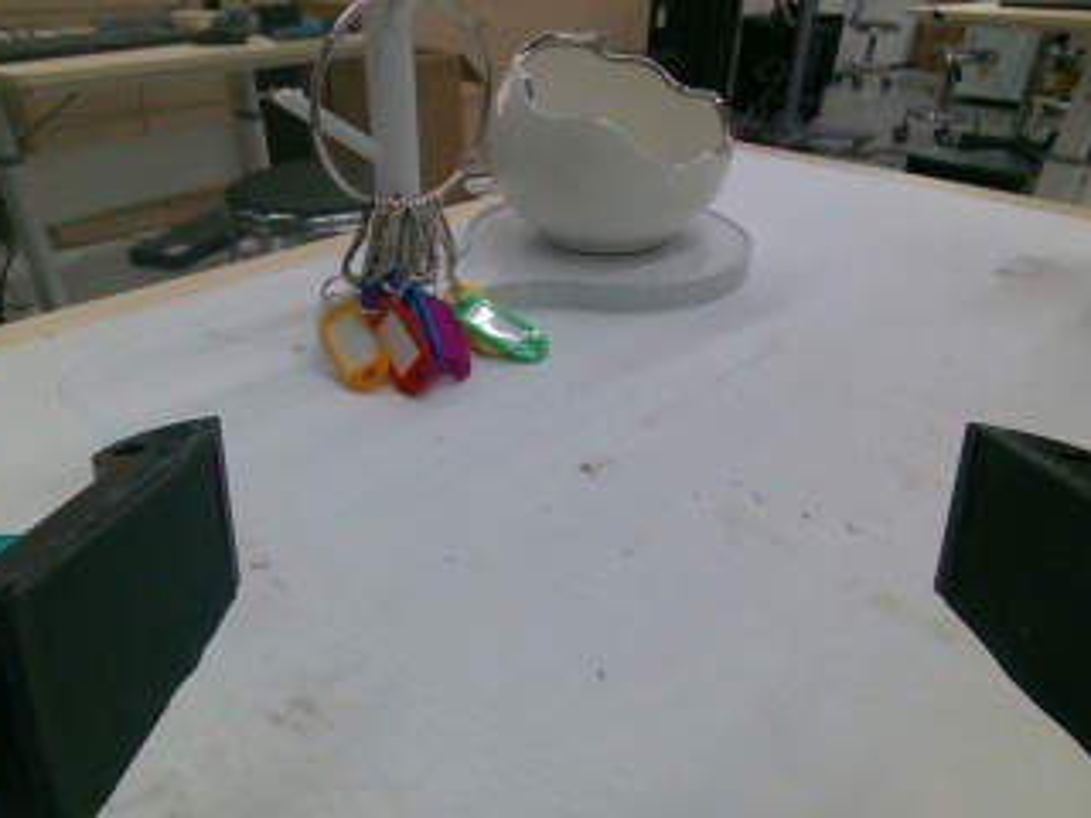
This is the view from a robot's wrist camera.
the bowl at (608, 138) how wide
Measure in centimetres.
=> I'd put it at 12.4 cm.
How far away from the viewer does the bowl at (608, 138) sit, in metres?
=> It's roughly 0.357 m from the lens.
